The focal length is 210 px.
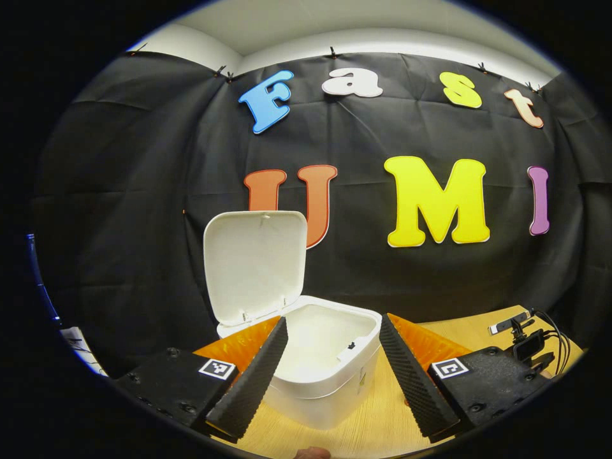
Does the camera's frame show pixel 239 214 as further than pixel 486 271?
No

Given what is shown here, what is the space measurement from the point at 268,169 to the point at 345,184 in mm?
264

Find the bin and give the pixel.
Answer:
(320, 366)

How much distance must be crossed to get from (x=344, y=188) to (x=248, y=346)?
54.9 centimetres

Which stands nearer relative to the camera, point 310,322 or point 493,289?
point 310,322

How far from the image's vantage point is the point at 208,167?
2.203 ft

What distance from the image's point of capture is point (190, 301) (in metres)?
0.65

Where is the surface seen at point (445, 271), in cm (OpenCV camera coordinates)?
(41.6, 14.7, 49.7)

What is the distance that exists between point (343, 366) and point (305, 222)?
0.26 meters

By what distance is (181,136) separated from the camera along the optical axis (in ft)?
2.01

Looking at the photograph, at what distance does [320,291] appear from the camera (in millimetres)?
610

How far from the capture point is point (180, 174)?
646mm

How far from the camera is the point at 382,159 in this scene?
54.3 cm

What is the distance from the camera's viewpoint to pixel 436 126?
490 mm

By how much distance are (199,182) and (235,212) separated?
557mm

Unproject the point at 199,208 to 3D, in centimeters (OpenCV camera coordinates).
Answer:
(-39.3, -8.7, 67.4)

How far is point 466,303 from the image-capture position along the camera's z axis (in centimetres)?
49.4

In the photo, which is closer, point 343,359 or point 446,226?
point 343,359
